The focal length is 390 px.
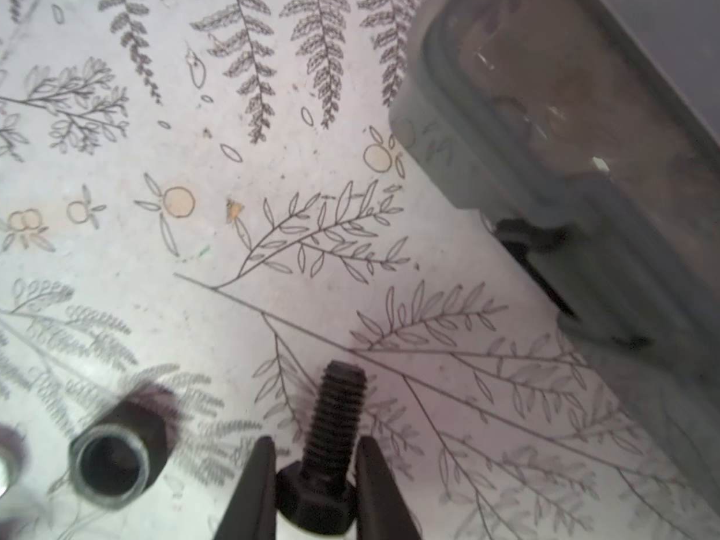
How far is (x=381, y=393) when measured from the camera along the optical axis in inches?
4.49

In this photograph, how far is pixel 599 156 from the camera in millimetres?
113

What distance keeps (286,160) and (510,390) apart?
87mm

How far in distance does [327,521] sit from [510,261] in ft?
0.253

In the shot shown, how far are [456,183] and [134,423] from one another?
9.9cm

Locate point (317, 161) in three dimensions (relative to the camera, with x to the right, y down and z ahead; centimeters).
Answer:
(-1.2, -2.8, 10.5)

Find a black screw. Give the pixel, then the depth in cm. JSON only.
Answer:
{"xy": [331, 429], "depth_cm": 9.0}

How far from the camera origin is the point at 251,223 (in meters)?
0.105

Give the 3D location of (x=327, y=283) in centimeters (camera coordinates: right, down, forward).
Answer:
(-1.0, 0.3, 10.9)

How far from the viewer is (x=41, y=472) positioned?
10.5 cm

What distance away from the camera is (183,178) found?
3.99 inches

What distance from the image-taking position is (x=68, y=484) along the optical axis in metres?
0.106

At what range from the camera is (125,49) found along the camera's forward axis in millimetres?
96

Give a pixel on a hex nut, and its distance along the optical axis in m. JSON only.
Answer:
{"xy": [118, 460], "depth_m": 0.101}

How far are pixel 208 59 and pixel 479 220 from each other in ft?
0.281

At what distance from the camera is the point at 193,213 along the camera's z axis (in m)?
0.103
